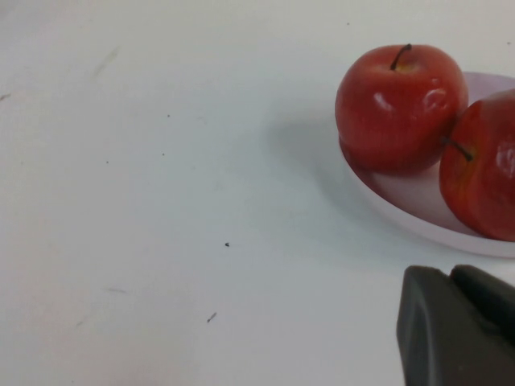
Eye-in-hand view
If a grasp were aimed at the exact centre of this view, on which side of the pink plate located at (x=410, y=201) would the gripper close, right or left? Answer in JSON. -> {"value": "left"}
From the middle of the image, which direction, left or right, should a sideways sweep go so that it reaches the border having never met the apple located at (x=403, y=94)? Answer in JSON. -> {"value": "left"}
